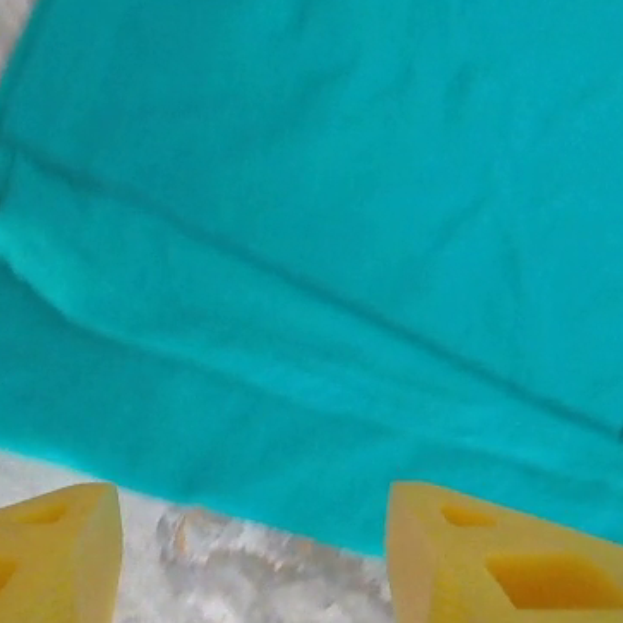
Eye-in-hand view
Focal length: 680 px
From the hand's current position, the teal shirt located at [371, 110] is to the right.
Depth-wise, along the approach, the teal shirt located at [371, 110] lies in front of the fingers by 17.6 cm.
